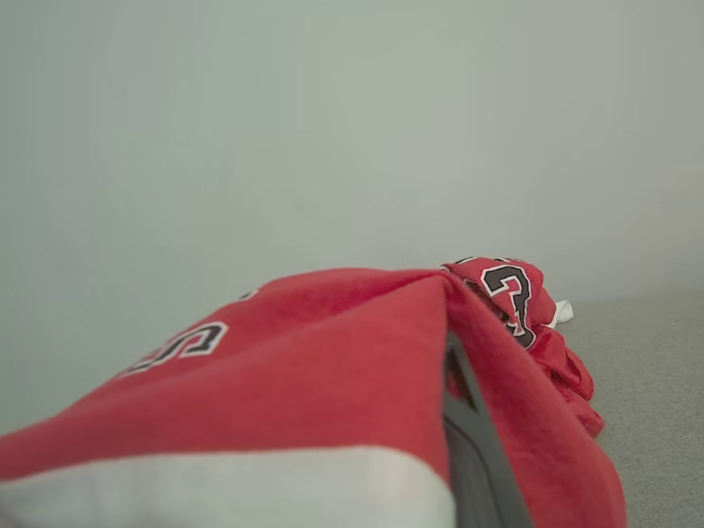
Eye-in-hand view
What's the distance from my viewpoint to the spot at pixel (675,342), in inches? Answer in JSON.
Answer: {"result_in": 14.5}
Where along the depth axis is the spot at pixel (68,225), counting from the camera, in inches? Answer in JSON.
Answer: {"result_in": 26.9}
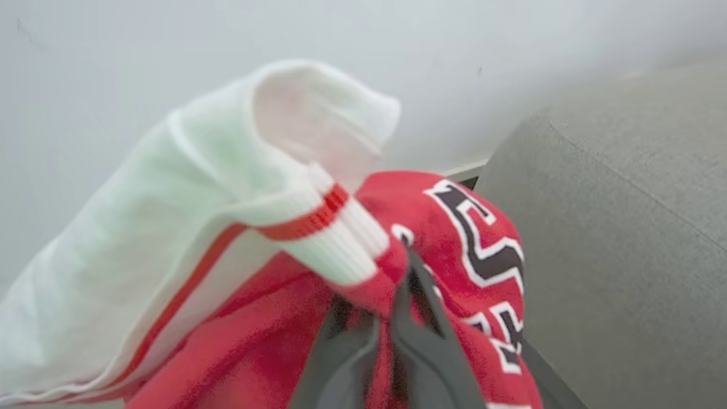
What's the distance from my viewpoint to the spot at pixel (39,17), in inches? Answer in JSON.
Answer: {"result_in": 16.6}
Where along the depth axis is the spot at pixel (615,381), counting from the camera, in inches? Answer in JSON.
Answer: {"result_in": 17.7}
